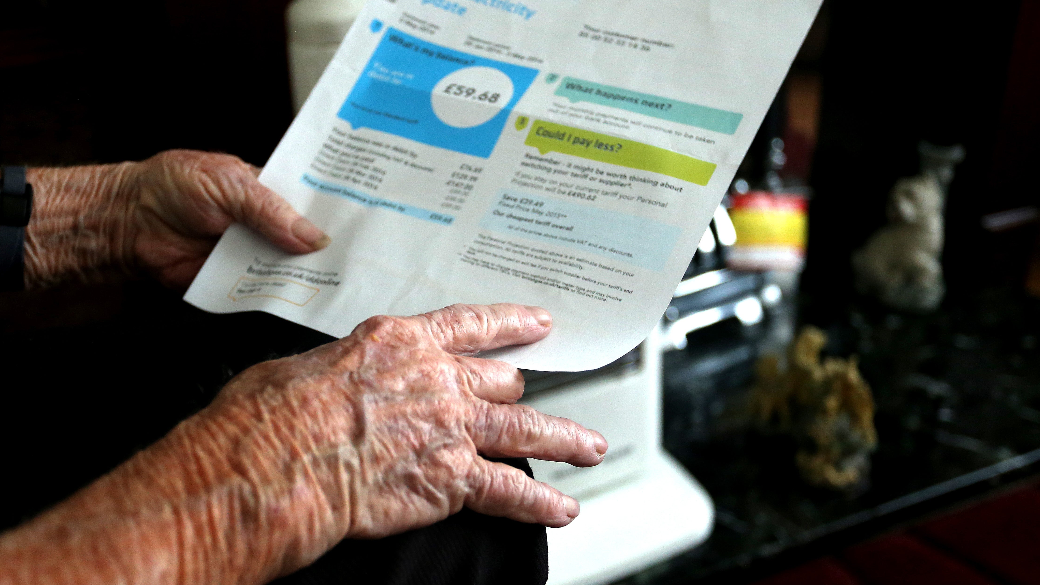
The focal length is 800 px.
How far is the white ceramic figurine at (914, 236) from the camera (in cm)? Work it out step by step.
Endpoints: (922, 141), (897, 307)
Physical size ≈ 30.9 cm
Size in pixels = √((922 - 897)² + (307 - 141)²) = 168 px
Distance = focal length · physical size / size in pixels = 800 · 30.9 / 168 = 147.1 cm
